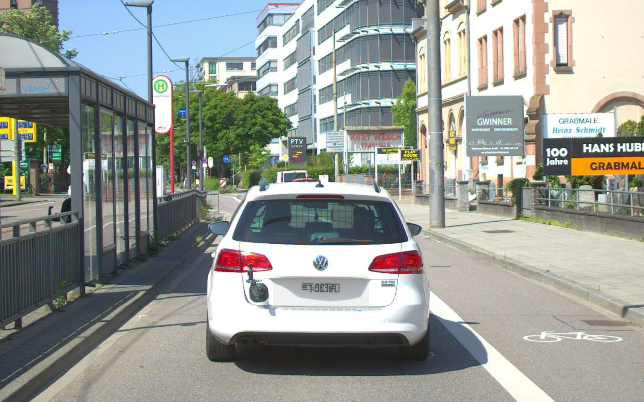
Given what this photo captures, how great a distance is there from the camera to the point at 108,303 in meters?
14.1

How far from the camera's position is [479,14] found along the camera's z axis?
59.3 metres

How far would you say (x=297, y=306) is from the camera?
8.91m

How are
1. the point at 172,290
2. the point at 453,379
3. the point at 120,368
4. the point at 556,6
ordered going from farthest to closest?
the point at 556,6 > the point at 172,290 > the point at 120,368 > the point at 453,379

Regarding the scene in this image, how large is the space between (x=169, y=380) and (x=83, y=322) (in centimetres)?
294

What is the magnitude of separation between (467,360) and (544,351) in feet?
2.89

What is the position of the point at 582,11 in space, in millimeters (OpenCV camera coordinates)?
(9624, -6990, 47560)

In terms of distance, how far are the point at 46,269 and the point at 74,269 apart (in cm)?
147

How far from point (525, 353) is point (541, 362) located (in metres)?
0.53

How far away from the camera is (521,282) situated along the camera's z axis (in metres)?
18.2

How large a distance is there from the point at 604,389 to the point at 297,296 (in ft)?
7.59

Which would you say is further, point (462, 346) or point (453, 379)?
point (462, 346)

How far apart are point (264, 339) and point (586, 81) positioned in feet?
131

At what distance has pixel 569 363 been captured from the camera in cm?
1045

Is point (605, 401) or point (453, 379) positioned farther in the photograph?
point (453, 379)

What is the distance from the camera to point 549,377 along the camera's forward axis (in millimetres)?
9675

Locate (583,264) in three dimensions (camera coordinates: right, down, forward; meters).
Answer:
(3.98, 0.97, 19.58)

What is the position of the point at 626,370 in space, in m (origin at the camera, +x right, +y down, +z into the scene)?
(2.38, 1.32, 10.07)

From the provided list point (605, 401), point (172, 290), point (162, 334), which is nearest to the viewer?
point (605, 401)

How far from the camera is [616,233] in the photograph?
2674 cm

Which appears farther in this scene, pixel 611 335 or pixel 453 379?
pixel 611 335

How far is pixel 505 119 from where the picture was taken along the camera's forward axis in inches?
1878

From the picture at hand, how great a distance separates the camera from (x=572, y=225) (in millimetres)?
30651
